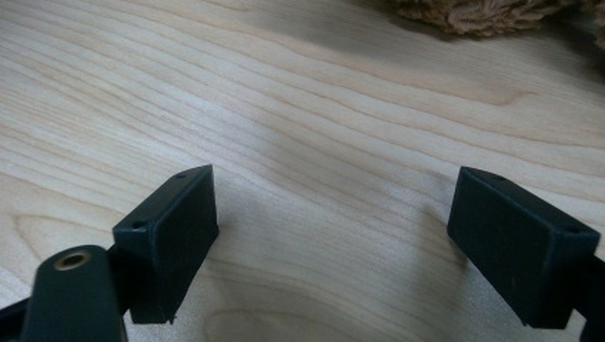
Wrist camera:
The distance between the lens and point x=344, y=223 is 0.104 metres.
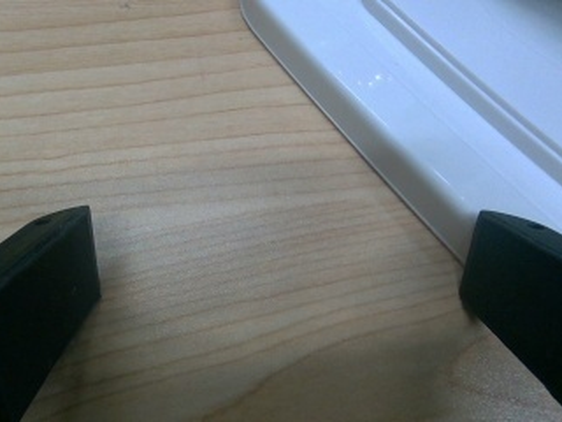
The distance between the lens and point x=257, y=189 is 0.111 metres.
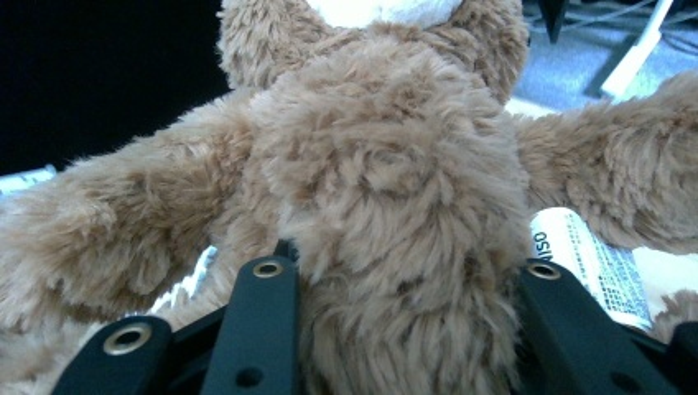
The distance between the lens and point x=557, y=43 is 1.638 metres.
